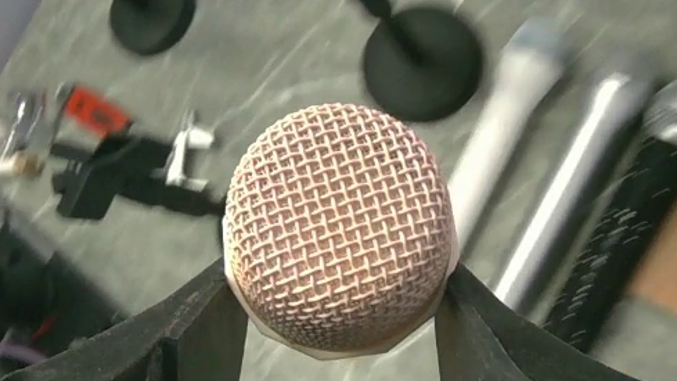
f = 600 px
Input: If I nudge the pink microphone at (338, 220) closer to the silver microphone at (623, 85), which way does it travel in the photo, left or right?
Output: right
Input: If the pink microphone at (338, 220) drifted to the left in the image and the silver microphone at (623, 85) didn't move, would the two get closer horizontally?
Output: no
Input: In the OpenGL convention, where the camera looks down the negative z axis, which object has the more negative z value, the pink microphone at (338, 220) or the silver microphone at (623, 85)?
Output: the silver microphone
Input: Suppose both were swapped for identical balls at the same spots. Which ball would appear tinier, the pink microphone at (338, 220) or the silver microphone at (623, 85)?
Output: the silver microphone
